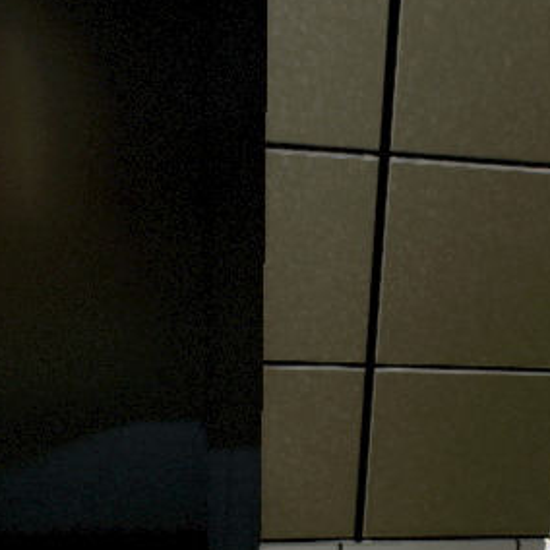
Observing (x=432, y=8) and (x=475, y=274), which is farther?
(x=475, y=274)

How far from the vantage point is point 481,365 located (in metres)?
1.50

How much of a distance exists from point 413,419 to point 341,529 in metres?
0.37

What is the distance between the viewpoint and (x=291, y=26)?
1387 mm

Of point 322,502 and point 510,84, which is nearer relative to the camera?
point 510,84

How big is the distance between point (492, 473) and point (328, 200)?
2.76 feet

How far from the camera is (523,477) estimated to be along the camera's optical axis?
5.08 ft

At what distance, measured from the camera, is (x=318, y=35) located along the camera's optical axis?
1387 millimetres

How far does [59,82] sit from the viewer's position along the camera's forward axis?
1.54 metres

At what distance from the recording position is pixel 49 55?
1.53m

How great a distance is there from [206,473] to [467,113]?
1142 millimetres

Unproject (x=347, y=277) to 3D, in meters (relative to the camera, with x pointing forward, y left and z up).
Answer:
(1.47, -0.18, -0.01)

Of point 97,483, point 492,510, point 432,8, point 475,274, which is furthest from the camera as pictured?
point 97,483

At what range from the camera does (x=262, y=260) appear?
144 cm

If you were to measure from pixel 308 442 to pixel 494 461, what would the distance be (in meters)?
0.50

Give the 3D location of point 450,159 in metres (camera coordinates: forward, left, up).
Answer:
(1.42, -0.41, 0.26)

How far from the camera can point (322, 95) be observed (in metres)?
1.41

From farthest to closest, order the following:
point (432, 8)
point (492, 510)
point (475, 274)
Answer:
point (492, 510)
point (475, 274)
point (432, 8)

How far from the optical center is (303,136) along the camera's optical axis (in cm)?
142

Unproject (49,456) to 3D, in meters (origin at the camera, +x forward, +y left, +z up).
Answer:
(1.71, 0.58, -0.49)

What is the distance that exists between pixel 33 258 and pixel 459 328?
3.41 feet

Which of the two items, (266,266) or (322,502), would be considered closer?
(266,266)

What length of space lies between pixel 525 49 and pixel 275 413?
40.1 inches
